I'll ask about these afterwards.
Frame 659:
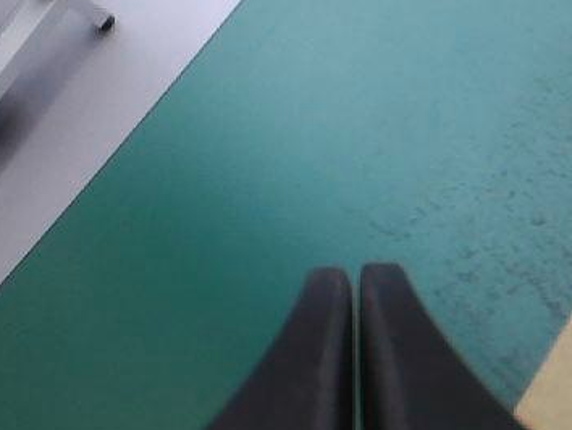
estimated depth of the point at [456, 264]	51.9 cm
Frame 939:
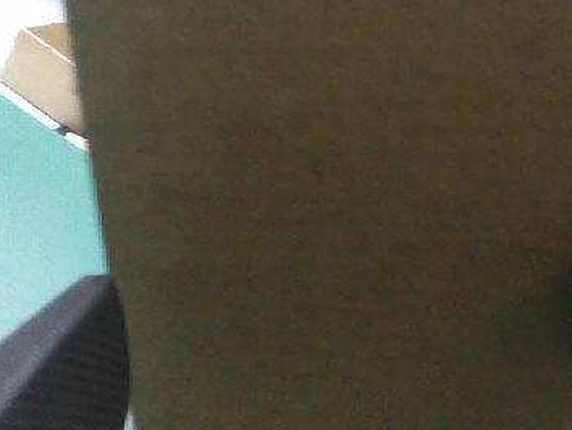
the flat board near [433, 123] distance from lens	11.0 cm
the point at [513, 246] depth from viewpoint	11.7 cm
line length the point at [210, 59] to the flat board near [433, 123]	3.2 cm
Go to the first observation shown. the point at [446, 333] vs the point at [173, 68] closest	the point at [446, 333]
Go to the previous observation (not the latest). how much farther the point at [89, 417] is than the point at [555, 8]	10.1 cm
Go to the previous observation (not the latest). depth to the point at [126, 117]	203.5 cm
